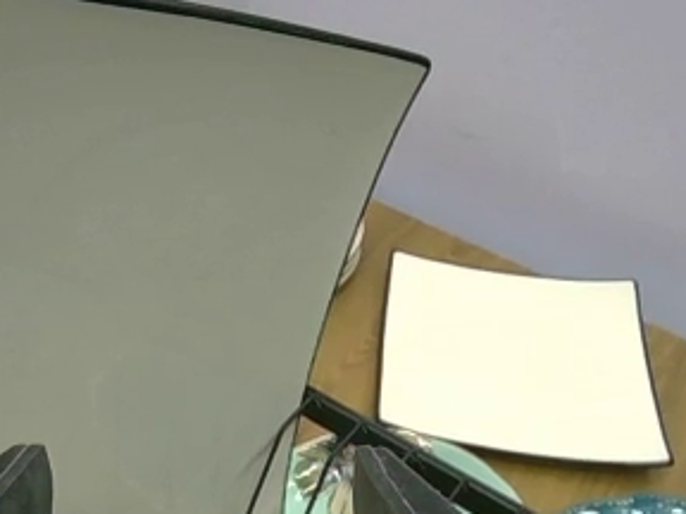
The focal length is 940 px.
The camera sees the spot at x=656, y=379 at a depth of 785 millimeters.
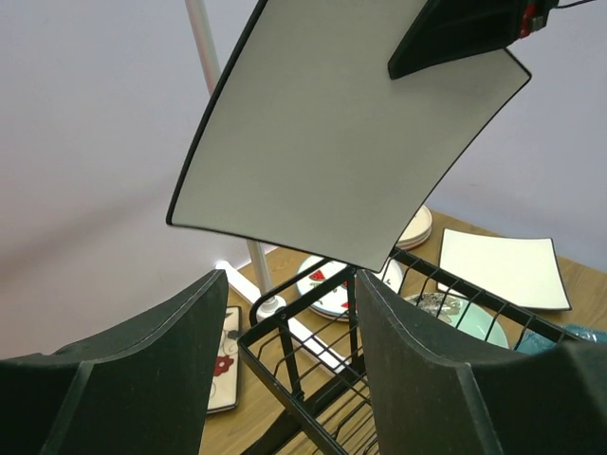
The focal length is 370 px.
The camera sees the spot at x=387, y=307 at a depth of 101 millimeters.
